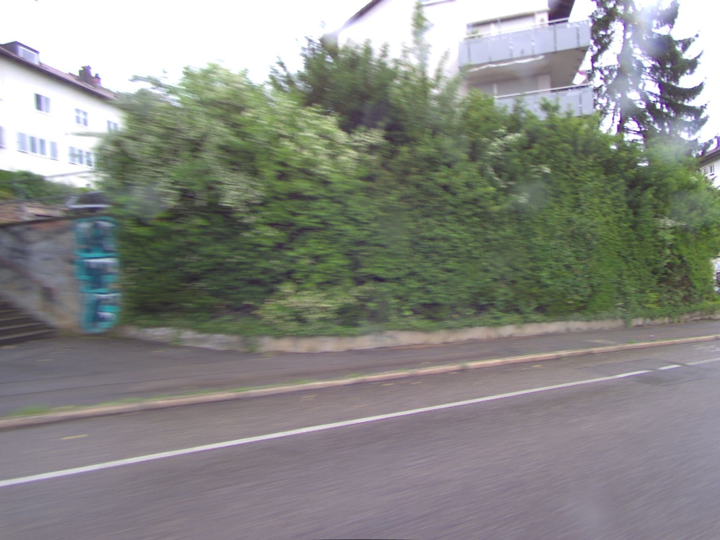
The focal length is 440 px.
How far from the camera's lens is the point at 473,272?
34.4 ft

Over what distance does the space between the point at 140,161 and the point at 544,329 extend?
10.3 metres

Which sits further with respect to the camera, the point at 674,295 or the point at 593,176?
the point at 674,295

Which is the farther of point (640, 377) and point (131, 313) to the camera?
point (131, 313)

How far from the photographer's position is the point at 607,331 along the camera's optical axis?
11.9 meters

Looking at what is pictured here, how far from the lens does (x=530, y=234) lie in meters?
11.6

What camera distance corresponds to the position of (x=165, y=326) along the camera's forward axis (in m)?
8.94

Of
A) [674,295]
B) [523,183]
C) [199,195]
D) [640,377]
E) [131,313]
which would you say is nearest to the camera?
[640,377]

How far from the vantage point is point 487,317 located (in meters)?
10.8

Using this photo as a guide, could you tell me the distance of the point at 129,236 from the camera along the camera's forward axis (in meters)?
8.75

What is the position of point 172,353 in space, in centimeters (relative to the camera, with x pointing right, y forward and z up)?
(-346, 823, -150)

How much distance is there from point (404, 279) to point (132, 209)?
5.55m

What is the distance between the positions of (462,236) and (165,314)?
6.65 metres

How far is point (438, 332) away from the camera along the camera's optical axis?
9.97 metres

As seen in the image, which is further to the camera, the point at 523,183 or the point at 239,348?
the point at 523,183

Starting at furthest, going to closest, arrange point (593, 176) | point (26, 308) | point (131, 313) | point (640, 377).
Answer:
point (593, 176) > point (26, 308) > point (131, 313) > point (640, 377)

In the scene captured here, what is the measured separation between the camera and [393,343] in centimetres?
941

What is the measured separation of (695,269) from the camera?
16.0 metres

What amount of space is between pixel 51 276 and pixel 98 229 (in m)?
1.59

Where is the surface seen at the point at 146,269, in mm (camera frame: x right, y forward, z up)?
(-4224, 8811, 6)

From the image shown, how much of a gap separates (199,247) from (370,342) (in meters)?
3.83

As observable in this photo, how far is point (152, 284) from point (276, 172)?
326cm

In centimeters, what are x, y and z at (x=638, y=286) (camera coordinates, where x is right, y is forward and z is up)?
(902, 1423, -53)
